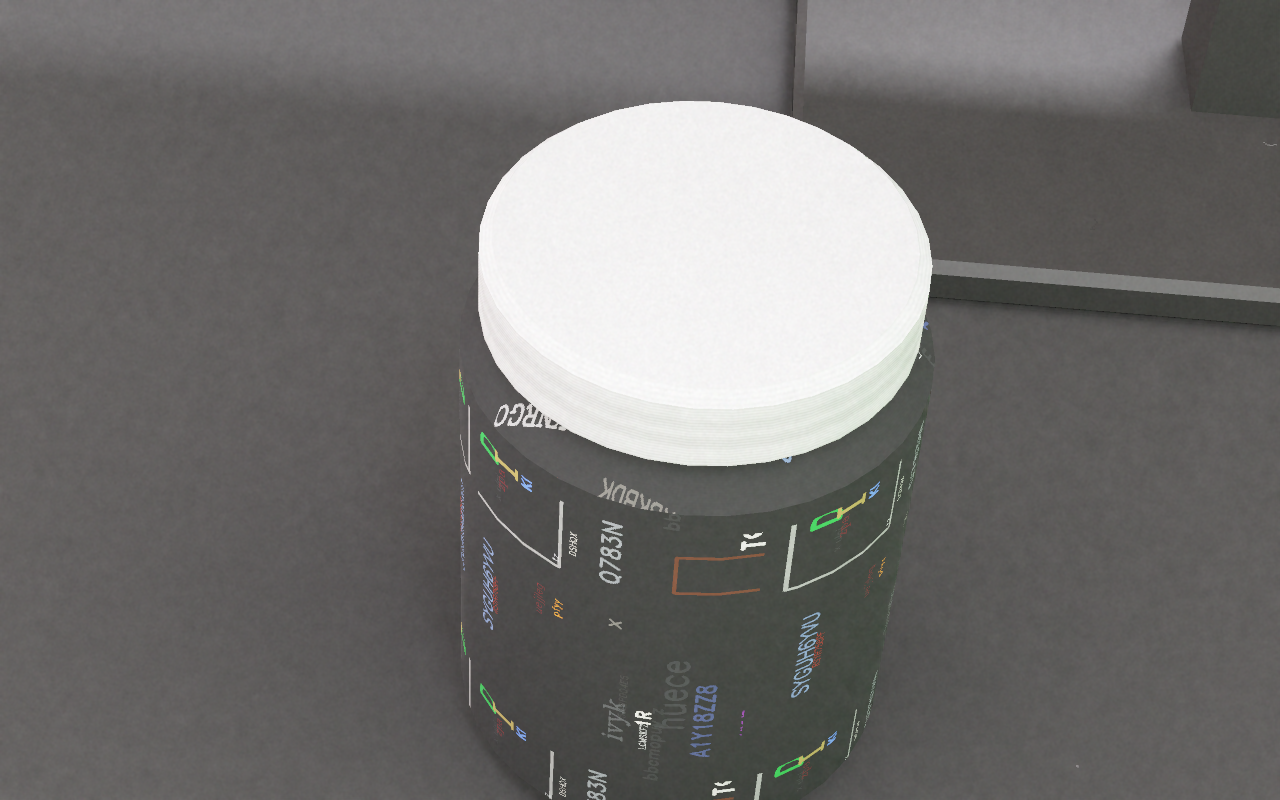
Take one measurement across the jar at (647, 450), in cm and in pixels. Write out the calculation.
Actual span ≈ 6.6 cm
Edges: (460, 450), (919, 450)
Span in the image = 919 - 460 = 459 px
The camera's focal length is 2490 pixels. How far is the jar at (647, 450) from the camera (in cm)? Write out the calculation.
Distance from the camera = focal length * actual span / span in the image = 2490 * 6.6 / 459 = 35.8 cm
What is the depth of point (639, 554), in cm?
34.5
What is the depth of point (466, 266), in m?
0.489
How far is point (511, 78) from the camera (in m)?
0.531
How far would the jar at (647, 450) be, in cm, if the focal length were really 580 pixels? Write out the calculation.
Distance from the camera = focal length * actual span / span in the image = 580 * 6.6 / 459 = 8.3 cm
